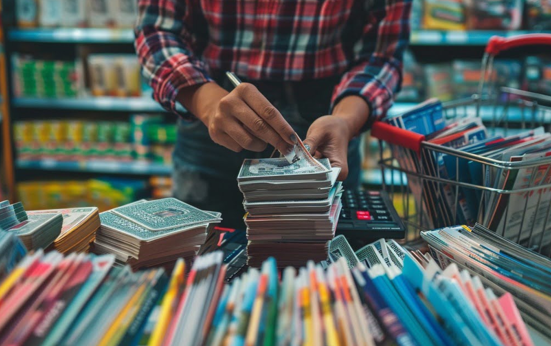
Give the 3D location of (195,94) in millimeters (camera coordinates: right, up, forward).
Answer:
(-186, 183, 1070)

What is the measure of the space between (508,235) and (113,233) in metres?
0.68

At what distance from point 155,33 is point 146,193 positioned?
2070mm

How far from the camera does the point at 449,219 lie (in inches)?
34.5

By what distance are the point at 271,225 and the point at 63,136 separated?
273 cm

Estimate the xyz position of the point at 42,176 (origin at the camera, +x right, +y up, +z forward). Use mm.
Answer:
(-1734, -24, 3400)

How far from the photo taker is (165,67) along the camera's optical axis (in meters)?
1.11

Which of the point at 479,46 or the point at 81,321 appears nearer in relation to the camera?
the point at 81,321

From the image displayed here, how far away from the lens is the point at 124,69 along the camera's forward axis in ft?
9.31

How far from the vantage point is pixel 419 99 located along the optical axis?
2623mm

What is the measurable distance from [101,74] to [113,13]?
14.9 inches

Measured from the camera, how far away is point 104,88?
2909 mm

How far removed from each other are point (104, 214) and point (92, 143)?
7.87ft

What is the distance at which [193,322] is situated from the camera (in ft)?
1.46

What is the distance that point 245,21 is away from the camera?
47.3 inches

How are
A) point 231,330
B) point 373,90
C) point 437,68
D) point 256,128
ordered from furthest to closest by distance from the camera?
point 437,68 > point 373,90 > point 256,128 > point 231,330

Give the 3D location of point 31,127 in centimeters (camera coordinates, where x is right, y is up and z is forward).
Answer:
(-164, 31, 306)

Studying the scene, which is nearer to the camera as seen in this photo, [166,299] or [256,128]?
[166,299]

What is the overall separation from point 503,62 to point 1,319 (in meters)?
2.63

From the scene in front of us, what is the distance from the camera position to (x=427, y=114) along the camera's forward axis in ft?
3.51

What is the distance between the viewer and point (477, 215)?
2.84 ft

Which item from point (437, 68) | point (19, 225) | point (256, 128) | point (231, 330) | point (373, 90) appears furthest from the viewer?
point (437, 68)

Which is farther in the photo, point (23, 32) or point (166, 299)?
point (23, 32)
